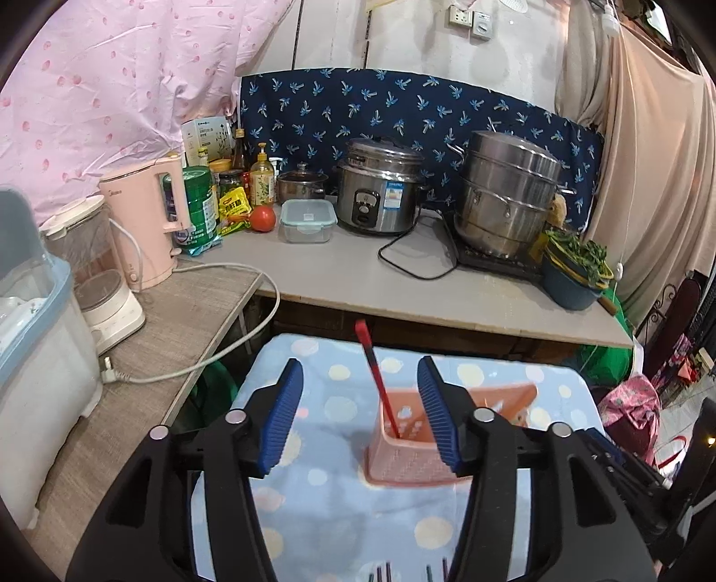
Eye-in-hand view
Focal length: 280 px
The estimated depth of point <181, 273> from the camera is 50.0 cm.
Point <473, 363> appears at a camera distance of 47.2 cm.
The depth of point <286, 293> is 53.6 cm.
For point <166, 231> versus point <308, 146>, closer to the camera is point <166, 231>.
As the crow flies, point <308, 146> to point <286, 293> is 68.5 cm.
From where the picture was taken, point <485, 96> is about 70.6 cm away.
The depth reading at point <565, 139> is 70.4 cm.
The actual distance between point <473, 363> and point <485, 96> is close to 87.3 cm.
